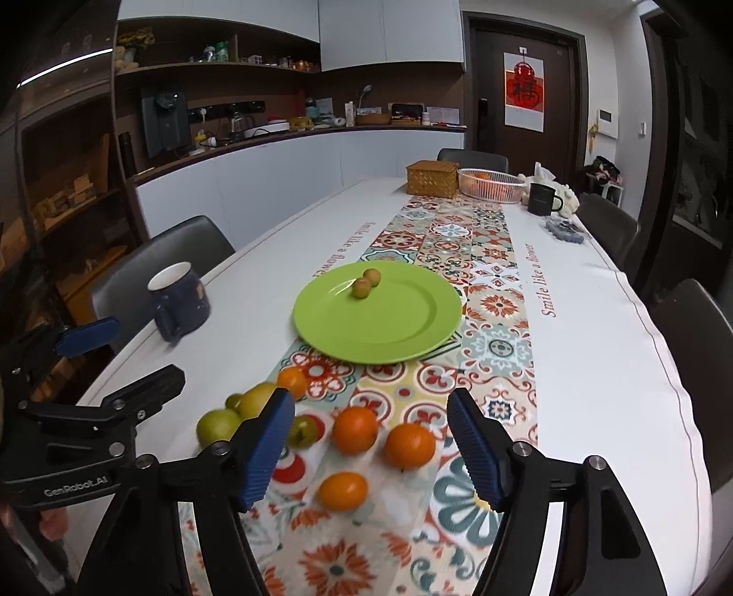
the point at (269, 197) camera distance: 129.4 centimetres
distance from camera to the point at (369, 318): 36.7 centimetres
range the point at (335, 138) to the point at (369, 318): 186.8 centimetres
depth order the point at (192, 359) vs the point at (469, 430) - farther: The point at (192, 359)
